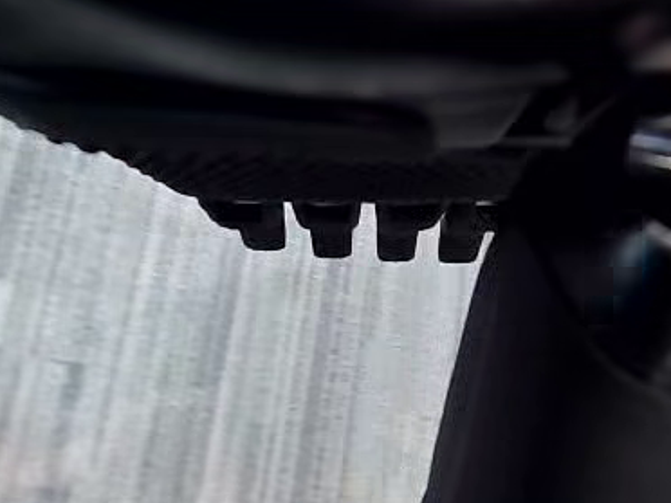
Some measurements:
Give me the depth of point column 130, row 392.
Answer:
I'd estimate 51 cm.
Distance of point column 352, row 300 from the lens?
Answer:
I'd estimate 58 cm.
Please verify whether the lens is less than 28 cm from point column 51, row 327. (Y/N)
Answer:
N
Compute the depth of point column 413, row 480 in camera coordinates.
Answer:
I'd say 55 cm.
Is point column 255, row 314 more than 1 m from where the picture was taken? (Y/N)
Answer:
N
